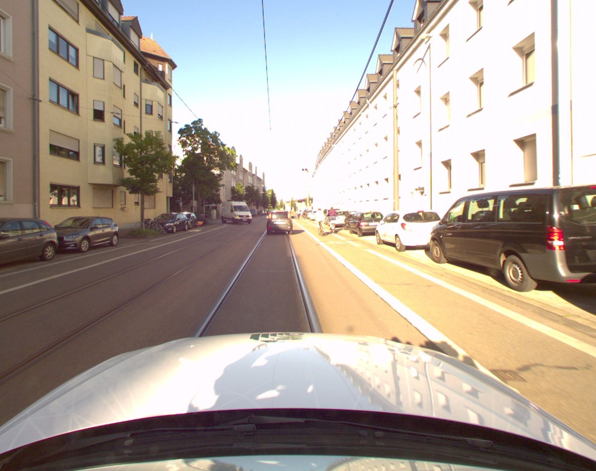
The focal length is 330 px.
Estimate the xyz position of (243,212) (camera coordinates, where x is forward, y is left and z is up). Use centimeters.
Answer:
(3619, 613, 251)

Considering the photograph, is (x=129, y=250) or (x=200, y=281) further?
(x=129, y=250)

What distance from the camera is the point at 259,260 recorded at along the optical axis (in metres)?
9.94

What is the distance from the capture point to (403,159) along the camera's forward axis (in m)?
21.4

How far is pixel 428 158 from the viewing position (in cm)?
1801

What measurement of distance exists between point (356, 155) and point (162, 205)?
805 inches

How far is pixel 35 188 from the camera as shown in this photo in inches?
586

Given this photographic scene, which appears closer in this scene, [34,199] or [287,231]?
[34,199]

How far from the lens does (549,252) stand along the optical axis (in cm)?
568

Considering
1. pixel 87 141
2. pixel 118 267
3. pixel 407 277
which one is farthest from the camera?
pixel 87 141

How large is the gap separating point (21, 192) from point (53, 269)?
27.2ft

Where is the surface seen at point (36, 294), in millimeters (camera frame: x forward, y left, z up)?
(6026, 4994, -1109)

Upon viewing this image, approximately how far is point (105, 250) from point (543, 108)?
1705 centimetres

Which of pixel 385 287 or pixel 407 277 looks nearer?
pixel 385 287

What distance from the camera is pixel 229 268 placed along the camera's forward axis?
8770mm

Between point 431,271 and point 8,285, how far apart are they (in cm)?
990

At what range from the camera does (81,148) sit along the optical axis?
18478 millimetres

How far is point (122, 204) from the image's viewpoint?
23884 mm

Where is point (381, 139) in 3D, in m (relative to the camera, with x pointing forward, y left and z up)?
(25.87, -6.42, 7.44)

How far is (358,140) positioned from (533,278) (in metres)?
28.8

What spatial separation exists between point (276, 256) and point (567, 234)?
7.27m

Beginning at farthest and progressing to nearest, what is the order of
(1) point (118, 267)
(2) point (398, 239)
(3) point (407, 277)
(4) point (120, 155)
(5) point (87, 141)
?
1. (4) point (120, 155)
2. (5) point (87, 141)
3. (2) point (398, 239)
4. (1) point (118, 267)
5. (3) point (407, 277)

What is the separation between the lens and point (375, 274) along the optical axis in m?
8.09
